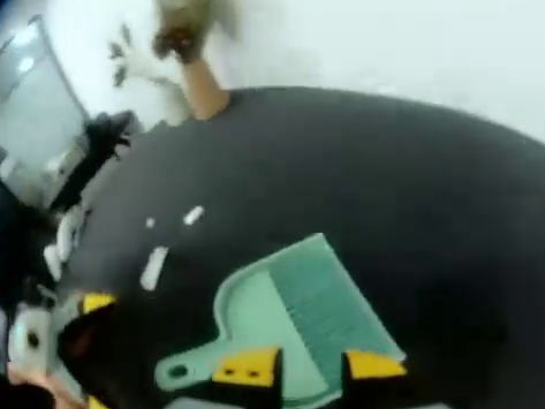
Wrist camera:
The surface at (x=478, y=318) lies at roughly 130 mm from the camera.
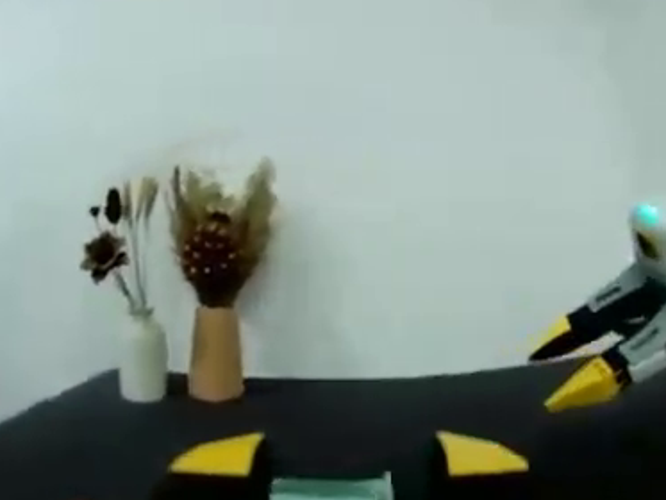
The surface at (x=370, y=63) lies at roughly 702 mm from the camera.
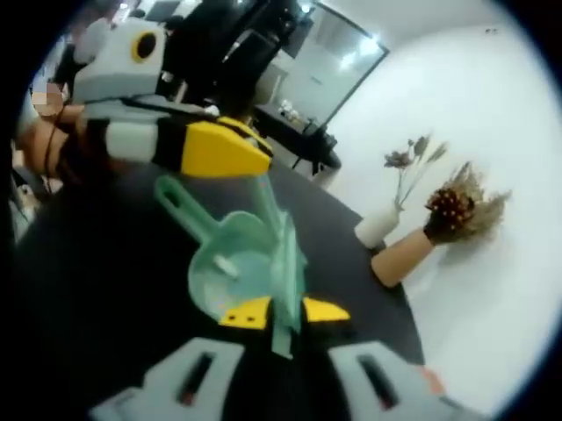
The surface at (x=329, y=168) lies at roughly 1323 mm from the camera.
